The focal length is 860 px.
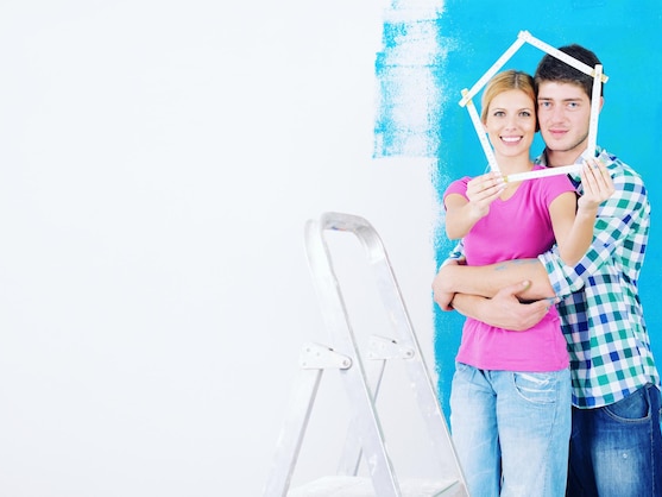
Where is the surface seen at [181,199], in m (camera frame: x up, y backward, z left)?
(0.15, -2.63, 0.46)

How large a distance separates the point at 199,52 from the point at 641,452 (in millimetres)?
1721

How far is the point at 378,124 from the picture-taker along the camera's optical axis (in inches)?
98.9

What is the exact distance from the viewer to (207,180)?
2.62m

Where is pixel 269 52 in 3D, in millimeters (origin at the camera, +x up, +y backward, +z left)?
(595, -2615, 188)

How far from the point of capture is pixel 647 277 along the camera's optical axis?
2.34 metres

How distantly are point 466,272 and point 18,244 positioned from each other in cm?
159

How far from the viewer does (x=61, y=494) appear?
8.69ft

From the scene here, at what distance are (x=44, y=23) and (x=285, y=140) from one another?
0.89 metres

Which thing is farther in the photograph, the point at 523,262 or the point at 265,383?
the point at 265,383

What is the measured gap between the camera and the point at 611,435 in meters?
1.73

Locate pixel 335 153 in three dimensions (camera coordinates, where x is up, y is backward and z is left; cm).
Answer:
(28, -254, -1)

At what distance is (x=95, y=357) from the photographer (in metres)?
2.64

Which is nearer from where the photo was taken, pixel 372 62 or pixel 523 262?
pixel 523 262

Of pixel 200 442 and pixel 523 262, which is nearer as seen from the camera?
pixel 523 262

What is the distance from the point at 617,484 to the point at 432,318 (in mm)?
804

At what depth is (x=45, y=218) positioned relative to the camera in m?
2.69

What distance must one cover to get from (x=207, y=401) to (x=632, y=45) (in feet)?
5.22

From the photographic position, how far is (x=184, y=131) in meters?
2.64

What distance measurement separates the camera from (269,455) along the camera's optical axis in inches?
101

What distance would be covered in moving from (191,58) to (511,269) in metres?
1.42
